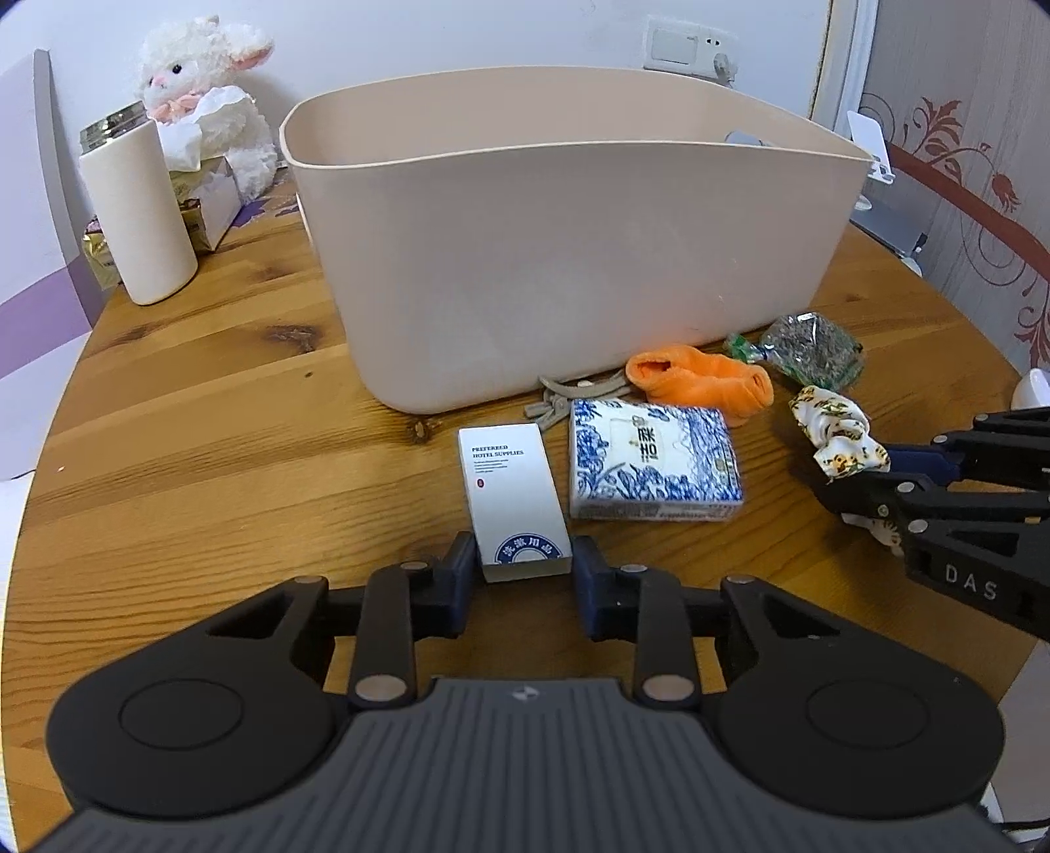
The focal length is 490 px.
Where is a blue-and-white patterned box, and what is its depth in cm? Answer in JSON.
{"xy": [650, 466], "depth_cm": 17.2}
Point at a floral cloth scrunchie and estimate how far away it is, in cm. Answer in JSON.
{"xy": [840, 434], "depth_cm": 17.1}
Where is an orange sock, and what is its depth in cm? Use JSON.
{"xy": [703, 381], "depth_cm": 20.2}
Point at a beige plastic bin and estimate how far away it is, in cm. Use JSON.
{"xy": [552, 263], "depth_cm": 16.2}
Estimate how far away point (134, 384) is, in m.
0.23
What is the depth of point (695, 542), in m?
0.18
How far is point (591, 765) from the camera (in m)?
0.05
